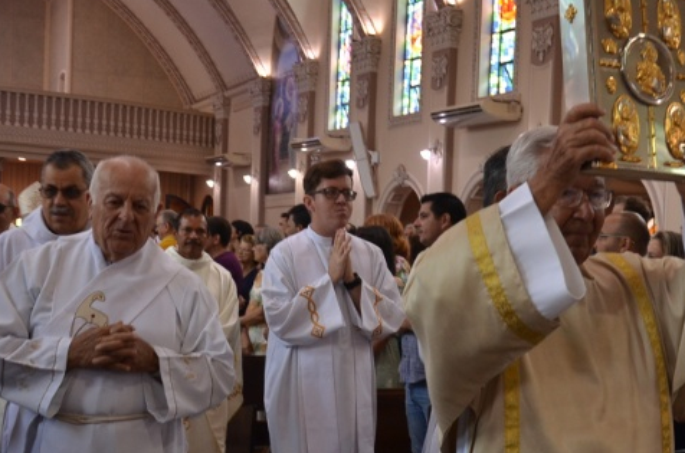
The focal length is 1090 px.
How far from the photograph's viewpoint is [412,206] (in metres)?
18.8

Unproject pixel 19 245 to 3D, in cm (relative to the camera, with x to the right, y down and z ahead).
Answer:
(-125, 8, 448)

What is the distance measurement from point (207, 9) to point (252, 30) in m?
1.26

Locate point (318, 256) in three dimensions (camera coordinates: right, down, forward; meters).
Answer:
(-0.09, 0.13, 4.59)

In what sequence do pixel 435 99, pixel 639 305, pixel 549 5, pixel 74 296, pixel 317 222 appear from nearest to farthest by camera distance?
pixel 639 305 → pixel 74 296 → pixel 317 222 → pixel 549 5 → pixel 435 99

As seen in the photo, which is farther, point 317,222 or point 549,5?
point 549,5

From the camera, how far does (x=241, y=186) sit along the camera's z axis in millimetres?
24000

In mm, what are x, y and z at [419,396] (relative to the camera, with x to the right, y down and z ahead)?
(371, 822, 5261)

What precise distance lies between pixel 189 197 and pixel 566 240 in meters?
24.1

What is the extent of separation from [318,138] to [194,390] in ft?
55.6

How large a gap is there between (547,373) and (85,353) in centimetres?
143

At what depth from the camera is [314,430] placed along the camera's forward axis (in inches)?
173

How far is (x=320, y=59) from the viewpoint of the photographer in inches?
821

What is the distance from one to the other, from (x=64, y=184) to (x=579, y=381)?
2.36 m

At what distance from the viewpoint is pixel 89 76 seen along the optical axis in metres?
24.8

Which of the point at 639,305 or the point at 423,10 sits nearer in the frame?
the point at 639,305

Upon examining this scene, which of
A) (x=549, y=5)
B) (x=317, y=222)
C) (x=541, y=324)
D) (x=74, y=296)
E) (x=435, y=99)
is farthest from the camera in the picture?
(x=435, y=99)

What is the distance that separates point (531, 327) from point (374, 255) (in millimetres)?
2952

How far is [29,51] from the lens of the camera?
84.5 feet

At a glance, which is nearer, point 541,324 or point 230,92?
point 541,324

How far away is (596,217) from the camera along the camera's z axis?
211 centimetres

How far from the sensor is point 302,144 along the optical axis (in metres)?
20.4

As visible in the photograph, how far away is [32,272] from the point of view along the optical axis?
3.22 meters
